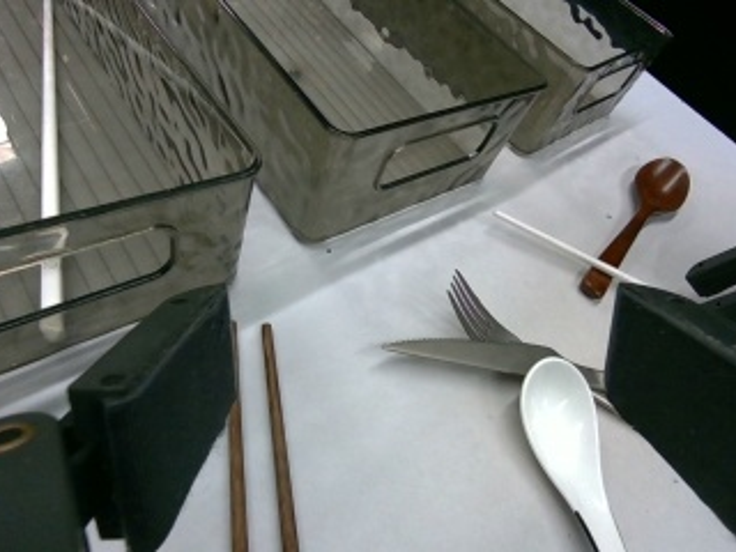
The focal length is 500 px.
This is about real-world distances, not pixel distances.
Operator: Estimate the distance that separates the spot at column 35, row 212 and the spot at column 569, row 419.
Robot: approx. 26.3 cm
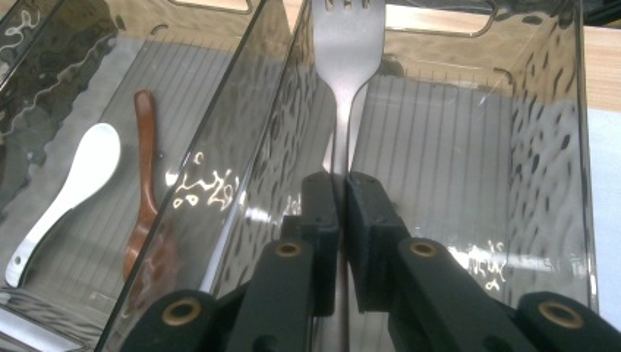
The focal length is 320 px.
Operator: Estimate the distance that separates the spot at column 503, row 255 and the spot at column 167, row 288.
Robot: approx. 20.5 cm
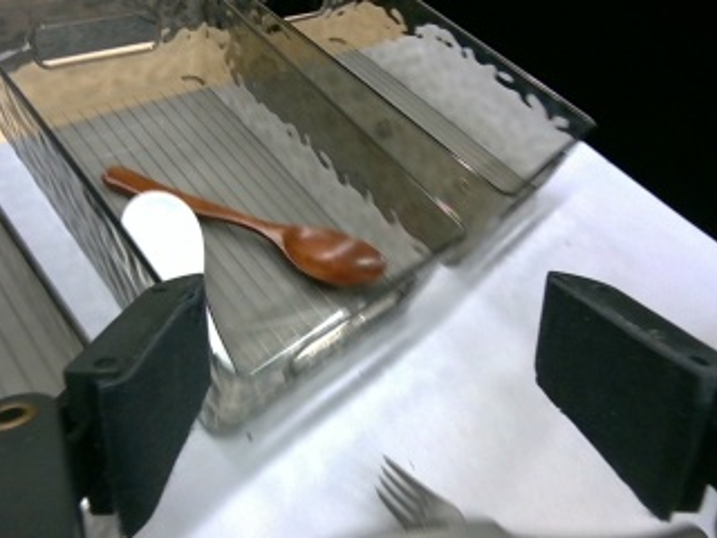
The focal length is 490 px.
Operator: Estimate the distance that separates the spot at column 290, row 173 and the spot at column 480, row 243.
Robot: approx. 14.7 cm
